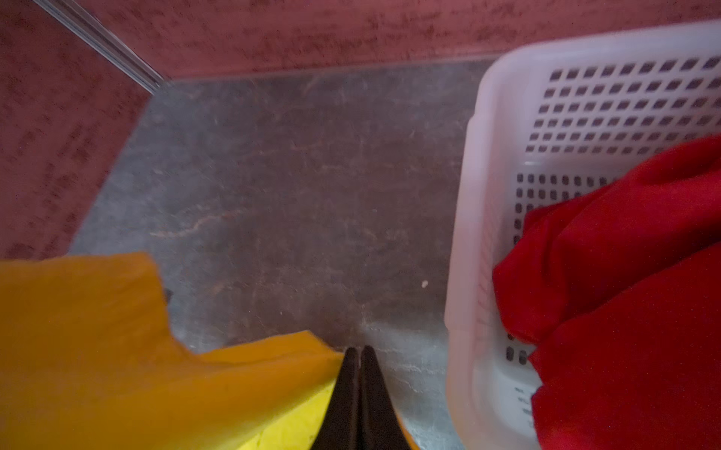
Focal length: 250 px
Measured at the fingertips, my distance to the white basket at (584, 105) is 25 centimeters.
